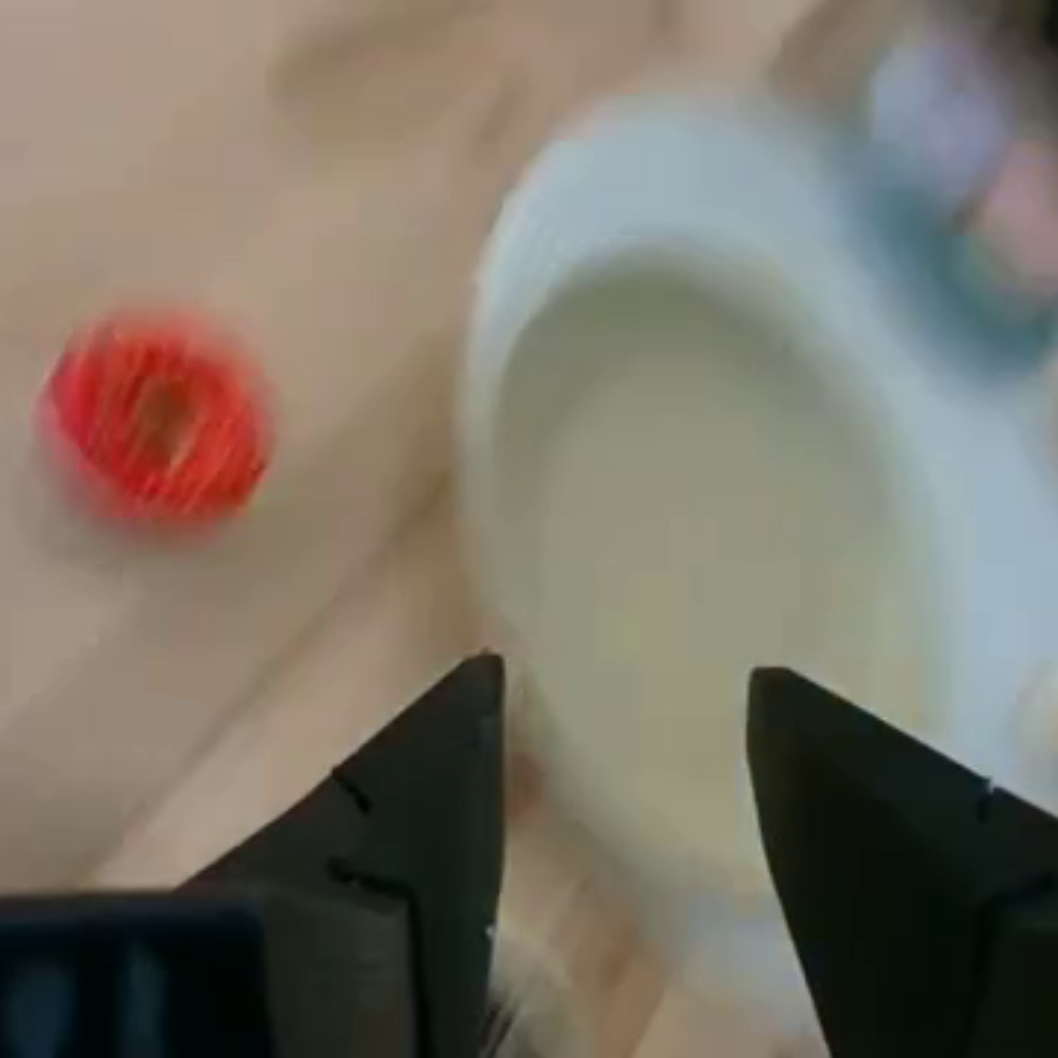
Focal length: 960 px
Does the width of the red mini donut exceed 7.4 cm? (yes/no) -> no
